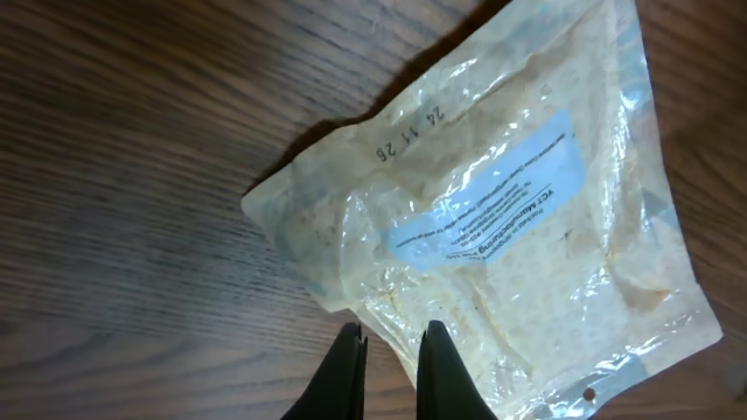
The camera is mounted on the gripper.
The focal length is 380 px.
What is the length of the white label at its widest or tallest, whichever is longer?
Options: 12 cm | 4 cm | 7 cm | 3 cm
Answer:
7 cm
